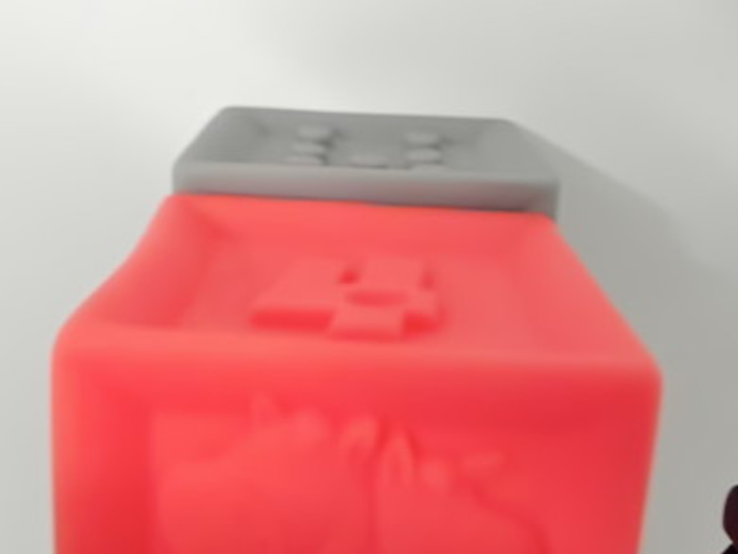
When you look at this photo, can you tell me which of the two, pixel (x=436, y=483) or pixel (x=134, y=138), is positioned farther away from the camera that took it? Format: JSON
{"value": "pixel (x=134, y=138)"}
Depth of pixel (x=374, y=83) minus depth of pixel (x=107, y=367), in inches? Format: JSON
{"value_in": 3.9}
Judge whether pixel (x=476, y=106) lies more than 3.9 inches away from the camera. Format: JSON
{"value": true}
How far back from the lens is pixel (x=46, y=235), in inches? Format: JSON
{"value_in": 7.5}
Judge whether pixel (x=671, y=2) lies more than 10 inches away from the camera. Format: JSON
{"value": false}
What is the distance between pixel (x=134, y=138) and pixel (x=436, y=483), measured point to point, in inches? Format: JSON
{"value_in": 4.7}
